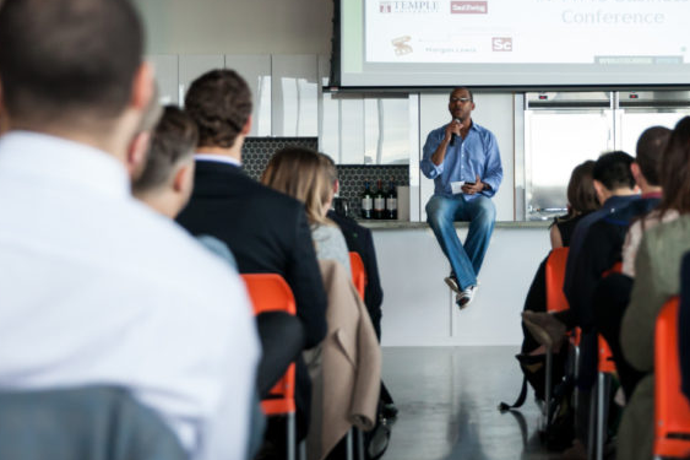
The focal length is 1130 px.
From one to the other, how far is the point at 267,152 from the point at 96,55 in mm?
8477

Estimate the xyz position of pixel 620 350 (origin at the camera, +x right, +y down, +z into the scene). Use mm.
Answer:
(732, 321, 2968)

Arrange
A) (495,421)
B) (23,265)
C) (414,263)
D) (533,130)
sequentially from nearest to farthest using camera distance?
(23,265)
(495,421)
(414,263)
(533,130)

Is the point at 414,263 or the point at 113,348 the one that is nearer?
the point at 113,348

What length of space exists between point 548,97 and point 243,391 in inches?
309

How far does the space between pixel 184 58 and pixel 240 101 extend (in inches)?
264

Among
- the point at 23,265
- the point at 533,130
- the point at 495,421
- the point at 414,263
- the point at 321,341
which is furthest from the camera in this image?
the point at 533,130

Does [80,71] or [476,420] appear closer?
[80,71]

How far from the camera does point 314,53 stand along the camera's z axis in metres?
9.59

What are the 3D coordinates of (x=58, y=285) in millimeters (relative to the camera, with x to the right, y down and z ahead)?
(-267, 51, 1117)

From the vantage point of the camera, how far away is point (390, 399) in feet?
17.7

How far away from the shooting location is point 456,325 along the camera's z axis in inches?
283

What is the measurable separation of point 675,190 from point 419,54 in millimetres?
5723

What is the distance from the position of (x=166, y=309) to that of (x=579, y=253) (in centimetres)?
287

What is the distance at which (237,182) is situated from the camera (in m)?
3.15

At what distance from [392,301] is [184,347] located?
20.0ft

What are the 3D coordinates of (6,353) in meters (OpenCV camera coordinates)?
(-0.32, 0.11, 1.13)

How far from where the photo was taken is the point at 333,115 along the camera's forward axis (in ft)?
31.0

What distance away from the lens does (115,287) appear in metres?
1.12

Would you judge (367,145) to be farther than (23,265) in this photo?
Yes

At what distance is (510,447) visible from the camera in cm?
464

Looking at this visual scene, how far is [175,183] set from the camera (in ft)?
7.98

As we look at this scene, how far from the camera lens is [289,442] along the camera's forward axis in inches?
127
